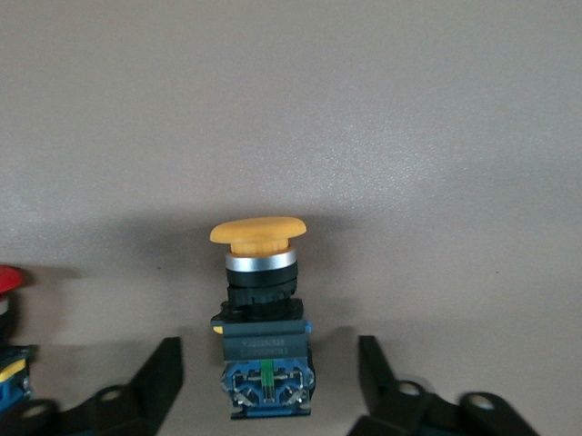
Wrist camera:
**If the camera were pointing due south, would the yellow button located at (255, 236) be west or east of the red-capped button located at (11, 279)?**
West.

**Which half of the picture (left or right) would you mask so that the red-capped button located at (11, 279) disappears?**
Left.

